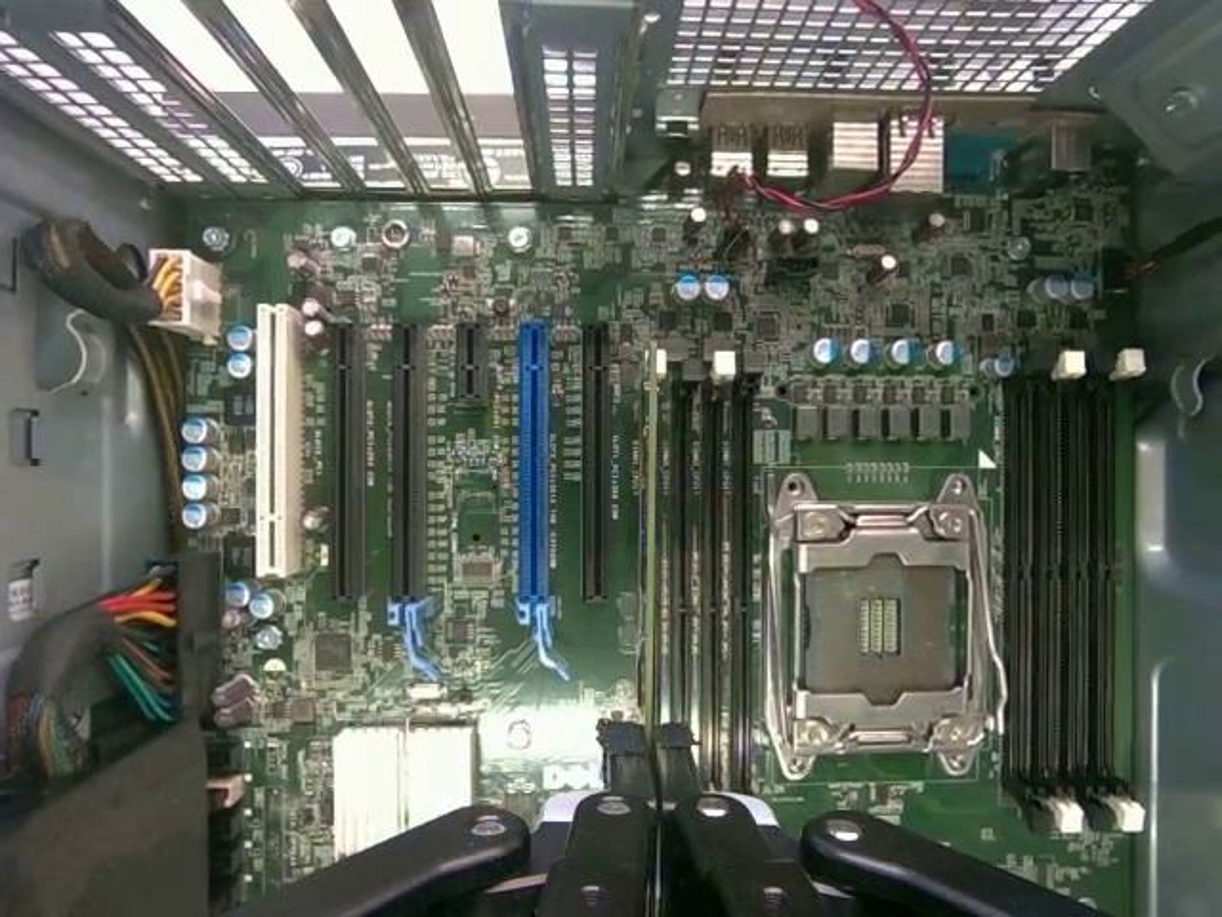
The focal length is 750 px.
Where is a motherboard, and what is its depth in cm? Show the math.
Position in the image: (739, 472)
Edges: (187, 526), (1130, 535)
Size in the image = sqrt((1130 - 187)^2 + (535 - 526)^2) = 943 px
Physical size: about 31.6 cm
Depth = focal length * physical size / size in the image = 750 * 31.6 / 943 = 25.1 cm
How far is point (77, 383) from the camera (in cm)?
20.3
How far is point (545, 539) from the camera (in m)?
0.248
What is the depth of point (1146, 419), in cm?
25.5
